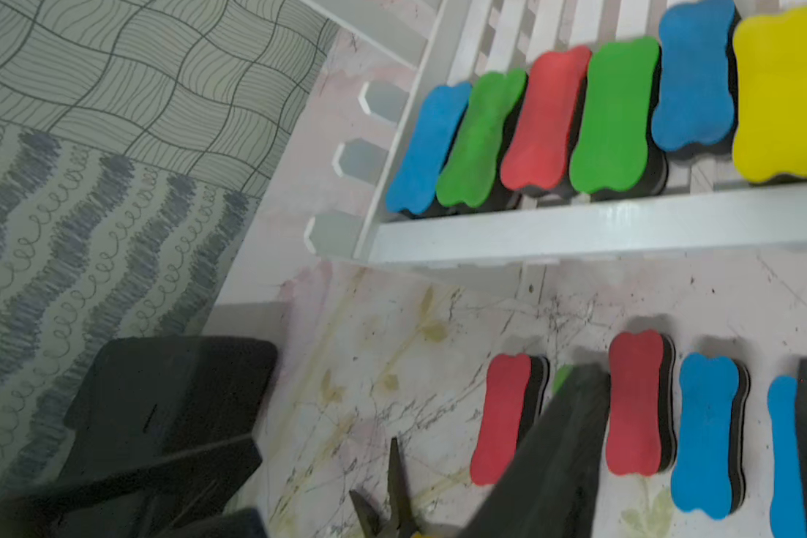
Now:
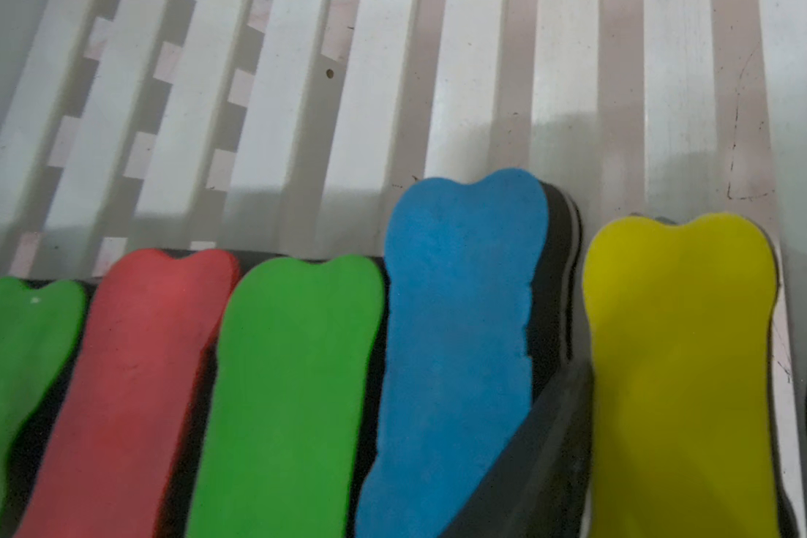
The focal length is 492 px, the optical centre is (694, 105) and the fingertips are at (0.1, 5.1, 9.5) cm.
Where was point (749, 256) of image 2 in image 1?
out of view
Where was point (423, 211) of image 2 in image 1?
[674, 14]
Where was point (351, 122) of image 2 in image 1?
[627, 7]
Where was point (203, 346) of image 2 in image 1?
[580, 78]
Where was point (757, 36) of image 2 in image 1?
out of view
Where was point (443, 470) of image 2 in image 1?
[690, 101]
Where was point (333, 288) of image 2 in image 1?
[636, 48]
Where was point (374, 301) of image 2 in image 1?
[654, 51]
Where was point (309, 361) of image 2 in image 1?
[628, 74]
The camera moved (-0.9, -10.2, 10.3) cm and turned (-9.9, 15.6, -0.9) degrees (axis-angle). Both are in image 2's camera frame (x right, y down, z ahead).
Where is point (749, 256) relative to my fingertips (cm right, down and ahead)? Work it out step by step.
In image 1: out of view, so can't triangulate
Depth ≈ 9.3 cm
Right of the camera ≈ 1.1 cm
Down from the camera ≈ 2.7 cm
From the fingertips = (right, down, depth) − fingertips = (1.1, 2.7, 9.3) − (0.1, 5.1, 9.5) = (1.0, -2.4, -0.2) cm
Is that point where the fingertips would close? no
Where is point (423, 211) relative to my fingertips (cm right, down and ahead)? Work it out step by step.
In image 1: (674, 14)
Lens distortion: small
Without the rotation = (674, 14) rotated by (9.9, -15.6, 0.9) degrees = (532, -87)
Parallax in y = -87 − 211 = -298 px
Pixels from centre = -87 − 105 = -192 px
Depth = (focal length × move down − pixels from centre × move ahead) ÷ parallax = (492 × (-10.2) − (-192) × 10.3) ÷ (-298) = (-5018.4 − (-1977.6)) ÷ (-298) = -3040.8 ÷ (-298) = 10.2 cm
Right of the camera = (x − centre x) × depth ÷ focal length = (423 − 694) × 10.2 ÷ 492 = -5.6 cm
Down from the camera = (y − centre y) × depth ÷ focal length = (211 − 105) × 10.2 ÷ 492 = 2.2 cm
From the fingertips = (right, down, depth) − fingertips = (-5.6, 2.2, 10.2) − (0.1, 5.1, 9.5) = (-5.7, -2.9, 0.7) cm
Is that point where the fingertips would close? no
